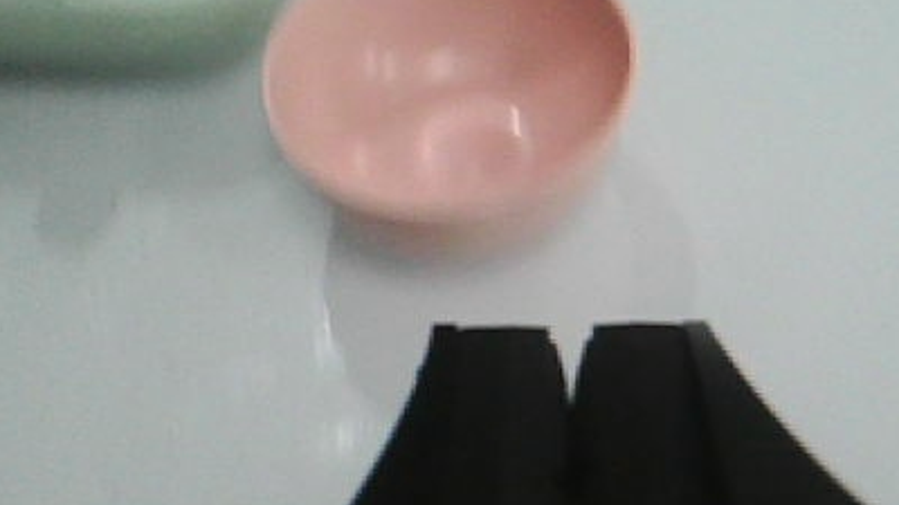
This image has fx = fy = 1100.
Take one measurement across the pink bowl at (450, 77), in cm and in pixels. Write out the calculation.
Real span ≈ 12.9 cm
Edges: (264, 92), (628, 92)
Apparent span = 628 − 264 = 364 px
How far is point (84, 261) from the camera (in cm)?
41.2
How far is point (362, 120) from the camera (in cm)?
41.8
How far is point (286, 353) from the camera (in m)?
0.384
